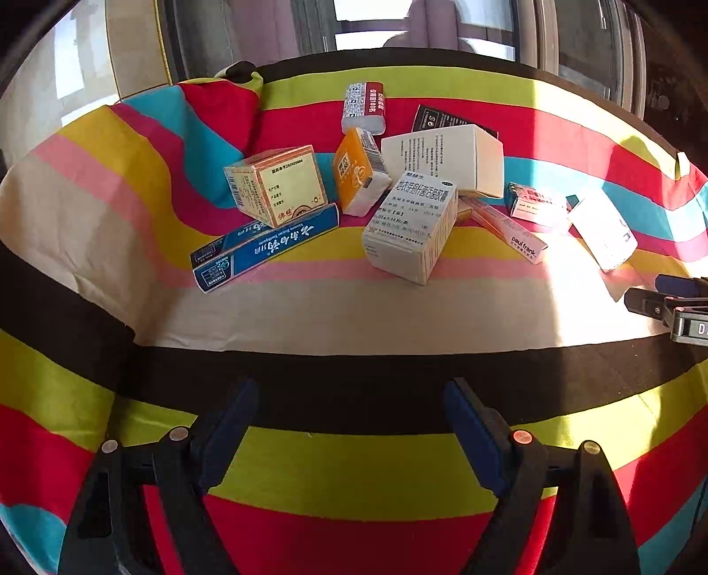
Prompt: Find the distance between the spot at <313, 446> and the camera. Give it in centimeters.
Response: Somewhere near 11.2cm.

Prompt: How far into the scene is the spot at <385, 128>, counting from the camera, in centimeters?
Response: Looks like 21.6cm.

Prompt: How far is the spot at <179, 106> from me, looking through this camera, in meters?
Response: It's about 0.169m away.

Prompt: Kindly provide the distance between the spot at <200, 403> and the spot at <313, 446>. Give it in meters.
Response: Estimated: 0.069m.

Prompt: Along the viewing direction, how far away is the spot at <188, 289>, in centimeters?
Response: Approximately 19.1cm.

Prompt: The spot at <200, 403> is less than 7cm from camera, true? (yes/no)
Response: No

